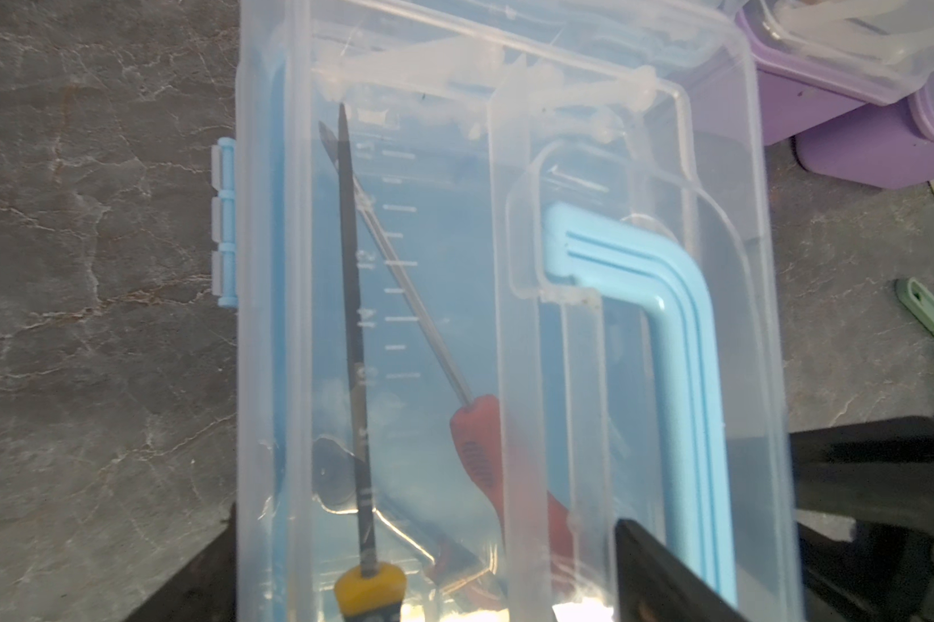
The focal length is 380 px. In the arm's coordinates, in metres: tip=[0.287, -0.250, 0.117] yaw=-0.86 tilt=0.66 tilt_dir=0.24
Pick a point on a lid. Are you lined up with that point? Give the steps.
Lid: at (848, 26)
Where the gripper would land if lowered straight down: (354, 458)
Gap right in the picture: about 0.230 m
Gap up in the picture: about 0.203 m
Picture right, in the arm's axes = (cos(yaw), sin(yaw)) = (cos(-0.86), sin(-0.86)) = (0.652, -0.758)
Picture up, in the arm's axes = (-sin(yaw), cos(yaw)) = (0.758, 0.652)
Move = gap right * picture right + gap up * picture up = 0.230 * (0.652, -0.758) + 0.203 * (0.758, 0.652) = (0.304, -0.042) m
Goal = tip + move = (0.287, -0.250) + (0.304, -0.042) = (0.591, -0.292) m
Length of the move = sqrt(0.304^2 + (-0.042)^2) = 0.307 m
Lined up (within 0.02 m)? 0.307 >= 0.02, so no
